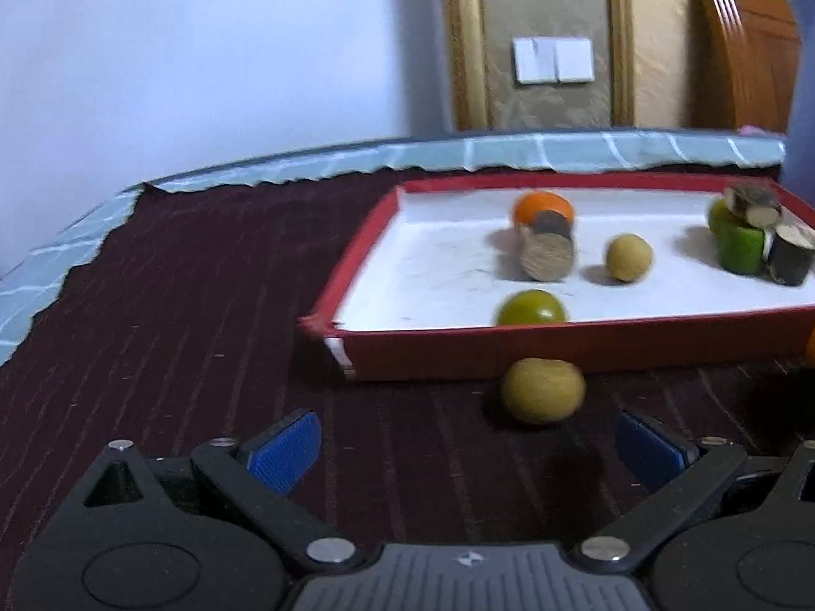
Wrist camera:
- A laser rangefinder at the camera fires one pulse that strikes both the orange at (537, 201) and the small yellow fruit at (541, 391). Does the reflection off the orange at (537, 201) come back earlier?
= no
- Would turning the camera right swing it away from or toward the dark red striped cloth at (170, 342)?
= away from
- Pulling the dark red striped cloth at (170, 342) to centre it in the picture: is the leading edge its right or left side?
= right
